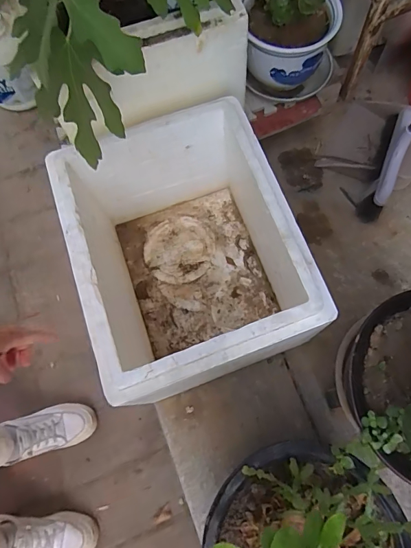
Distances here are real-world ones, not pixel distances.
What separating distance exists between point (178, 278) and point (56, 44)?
57.9cm

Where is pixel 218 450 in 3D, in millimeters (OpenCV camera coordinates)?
(30, 370, 885)

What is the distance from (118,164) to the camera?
794 millimetres

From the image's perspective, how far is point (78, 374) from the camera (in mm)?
1096

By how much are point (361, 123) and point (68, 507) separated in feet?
3.911

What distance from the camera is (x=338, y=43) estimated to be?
107.9 centimetres

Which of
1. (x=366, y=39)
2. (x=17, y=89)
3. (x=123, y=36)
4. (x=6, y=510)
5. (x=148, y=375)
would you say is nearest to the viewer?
(x=123, y=36)

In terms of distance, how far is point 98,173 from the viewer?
0.806 meters

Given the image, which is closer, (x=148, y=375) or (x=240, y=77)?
(x=148, y=375)

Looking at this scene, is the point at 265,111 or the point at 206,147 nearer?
the point at 206,147

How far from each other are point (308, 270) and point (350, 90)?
0.681 m

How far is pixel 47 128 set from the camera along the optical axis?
1.292 meters

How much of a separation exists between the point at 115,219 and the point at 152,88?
0.350 m

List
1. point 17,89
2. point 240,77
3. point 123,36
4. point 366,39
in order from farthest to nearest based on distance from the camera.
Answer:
point 17,89, point 366,39, point 240,77, point 123,36

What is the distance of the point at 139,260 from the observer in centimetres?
98.7

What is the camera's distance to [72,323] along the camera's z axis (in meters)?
1.119

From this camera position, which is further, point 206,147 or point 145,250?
point 145,250

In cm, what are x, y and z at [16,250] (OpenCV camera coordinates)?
(-52.5, -7.0, 118.4)

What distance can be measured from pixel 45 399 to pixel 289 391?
610 millimetres

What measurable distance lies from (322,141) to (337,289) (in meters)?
0.406

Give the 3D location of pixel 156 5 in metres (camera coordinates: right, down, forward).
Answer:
(-0.068, -0.378, 0.556)

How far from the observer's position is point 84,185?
82.6 centimetres

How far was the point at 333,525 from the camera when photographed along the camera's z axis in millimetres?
463
